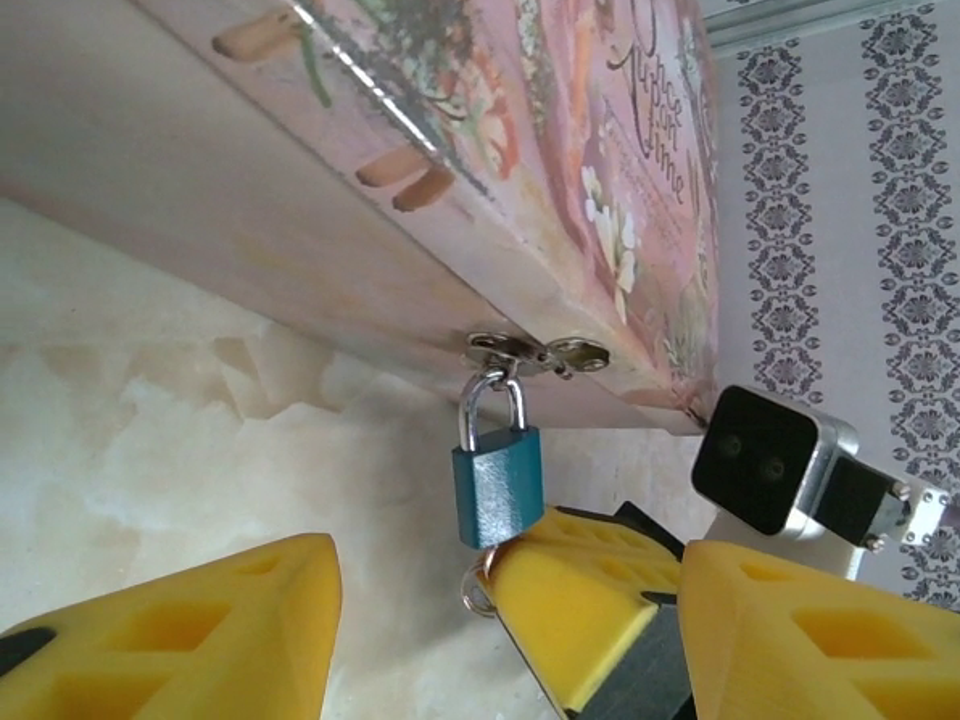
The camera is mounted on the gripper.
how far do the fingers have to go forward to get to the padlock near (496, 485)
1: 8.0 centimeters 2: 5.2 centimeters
2

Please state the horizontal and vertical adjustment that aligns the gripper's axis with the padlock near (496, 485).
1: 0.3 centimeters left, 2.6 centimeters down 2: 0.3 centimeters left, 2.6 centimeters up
1

